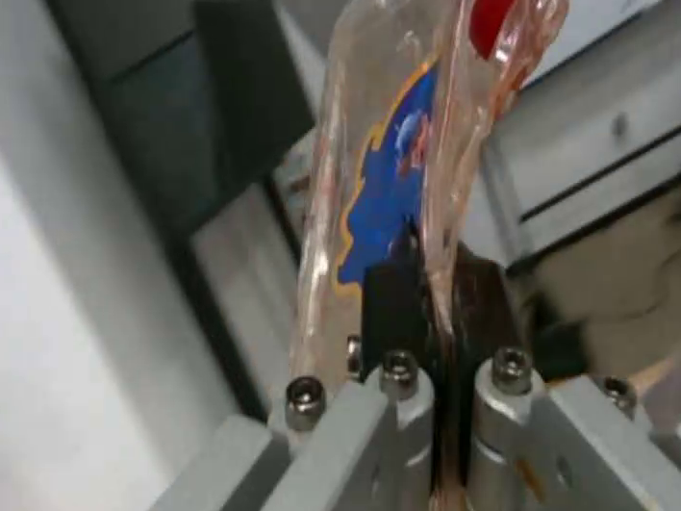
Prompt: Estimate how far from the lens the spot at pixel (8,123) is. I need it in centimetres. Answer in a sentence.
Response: Seen from the camera, the spot at pixel (8,123) lies at a depth of 70.9 cm.

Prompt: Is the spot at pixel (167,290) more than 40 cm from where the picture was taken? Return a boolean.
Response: True

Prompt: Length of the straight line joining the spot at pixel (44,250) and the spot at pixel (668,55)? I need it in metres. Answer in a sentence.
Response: The spot at pixel (44,250) and the spot at pixel (668,55) are 2.921 m apart.

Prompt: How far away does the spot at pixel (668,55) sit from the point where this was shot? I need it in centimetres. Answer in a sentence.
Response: Seen from the camera, the spot at pixel (668,55) lies at a depth of 241.1 cm.

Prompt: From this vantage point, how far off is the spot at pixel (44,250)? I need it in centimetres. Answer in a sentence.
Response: Seen from the camera, the spot at pixel (44,250) lies at a depth of 70.2 cm.

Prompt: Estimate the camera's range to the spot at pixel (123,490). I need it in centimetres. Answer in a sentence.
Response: In camera coordinates, the spot at pixel (123,490) has a depth of 80.7 cm.

